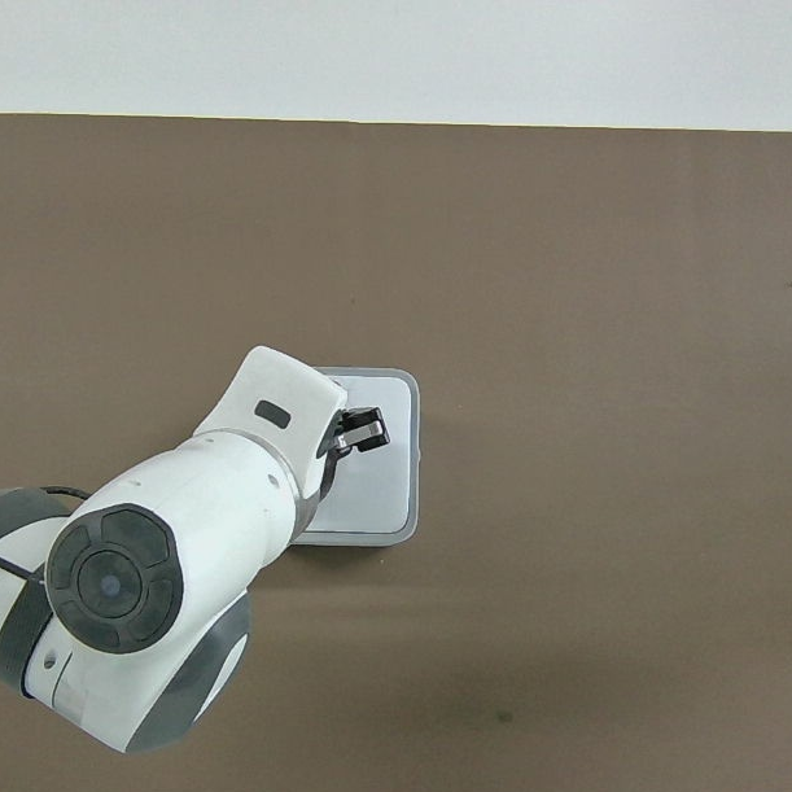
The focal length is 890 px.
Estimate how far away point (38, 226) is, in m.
0.907
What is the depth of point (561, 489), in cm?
88.6
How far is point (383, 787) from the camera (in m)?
0.844
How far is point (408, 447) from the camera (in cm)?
75.6
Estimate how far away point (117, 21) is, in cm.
94.2
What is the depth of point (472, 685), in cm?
85.4
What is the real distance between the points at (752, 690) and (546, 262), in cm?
46.8
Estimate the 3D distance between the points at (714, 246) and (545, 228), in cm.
17.5
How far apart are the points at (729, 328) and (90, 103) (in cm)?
69.9
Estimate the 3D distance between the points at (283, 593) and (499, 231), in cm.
43.2
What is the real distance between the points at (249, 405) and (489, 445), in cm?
40.6
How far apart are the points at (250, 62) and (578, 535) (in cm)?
59.9
